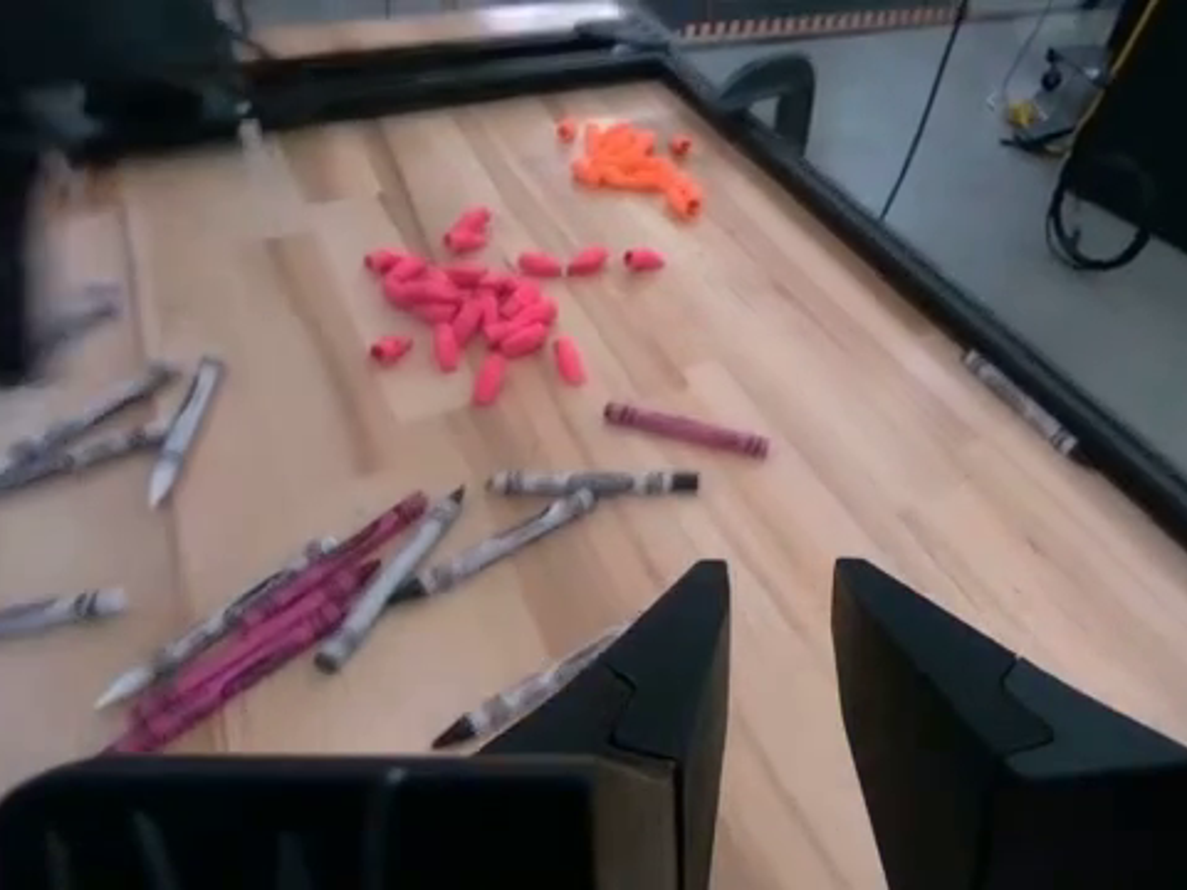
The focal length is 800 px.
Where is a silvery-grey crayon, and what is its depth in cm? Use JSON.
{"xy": [340, 644], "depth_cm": 28.4}
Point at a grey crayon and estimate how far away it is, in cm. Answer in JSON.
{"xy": [510, 483], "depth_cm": 34.6}
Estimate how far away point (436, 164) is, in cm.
52.9
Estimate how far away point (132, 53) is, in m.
0.21
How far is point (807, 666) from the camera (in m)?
0.30
